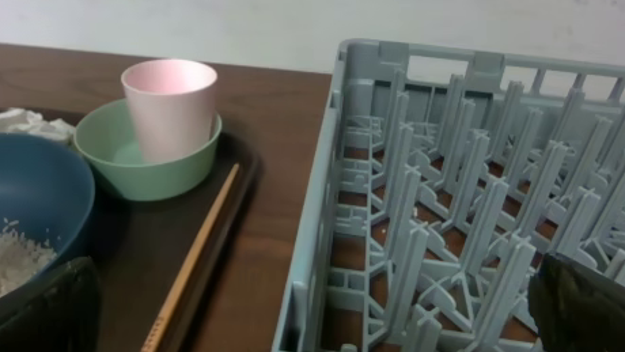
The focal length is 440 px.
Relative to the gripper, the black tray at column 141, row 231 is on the left.
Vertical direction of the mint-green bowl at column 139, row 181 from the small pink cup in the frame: down
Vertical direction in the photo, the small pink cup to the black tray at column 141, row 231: down.
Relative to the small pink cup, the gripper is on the right.
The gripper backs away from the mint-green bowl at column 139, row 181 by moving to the right.
